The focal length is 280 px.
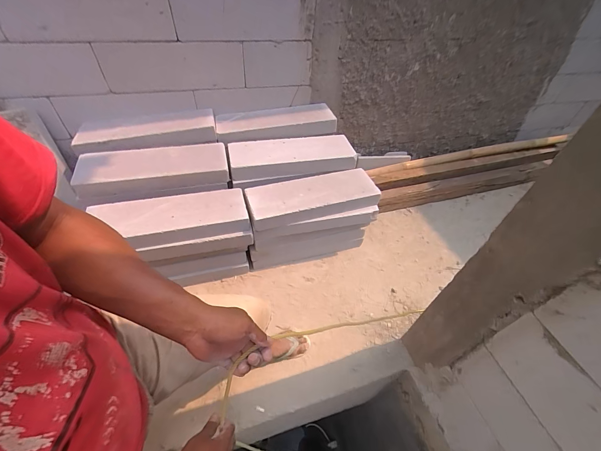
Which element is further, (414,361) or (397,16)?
(397,16)

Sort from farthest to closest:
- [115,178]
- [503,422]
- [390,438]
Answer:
[390,438] > [115,178] > [503,422]

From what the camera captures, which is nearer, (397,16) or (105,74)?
(105,74)

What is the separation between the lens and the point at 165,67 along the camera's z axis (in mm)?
1287

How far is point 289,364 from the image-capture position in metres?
1.113

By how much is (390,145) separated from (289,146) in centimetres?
91.5

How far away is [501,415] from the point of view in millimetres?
782

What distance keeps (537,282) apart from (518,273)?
1.69 inches

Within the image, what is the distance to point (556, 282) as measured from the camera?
1.870ft

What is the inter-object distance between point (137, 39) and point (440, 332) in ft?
5.392

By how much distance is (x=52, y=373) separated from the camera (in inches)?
10.56

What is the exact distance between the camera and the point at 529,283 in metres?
0.627

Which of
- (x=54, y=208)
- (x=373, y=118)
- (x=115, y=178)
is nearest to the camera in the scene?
(x=54, y=208)

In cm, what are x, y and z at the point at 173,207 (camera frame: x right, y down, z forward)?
(-51.0, -7.3, 112.0)

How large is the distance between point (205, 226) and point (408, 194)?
1247mm

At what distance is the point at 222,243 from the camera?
3.775ft

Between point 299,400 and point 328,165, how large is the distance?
99.1cm

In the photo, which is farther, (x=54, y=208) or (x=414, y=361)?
(x=414, y=361)

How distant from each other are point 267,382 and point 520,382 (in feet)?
2.598

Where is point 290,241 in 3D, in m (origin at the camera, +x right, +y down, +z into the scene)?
(-0.045, 0.073, 1.300)

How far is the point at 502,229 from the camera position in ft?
2.236

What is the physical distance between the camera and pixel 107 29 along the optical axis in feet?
3.663

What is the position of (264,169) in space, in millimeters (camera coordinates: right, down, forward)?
(-160, -250, 1250)
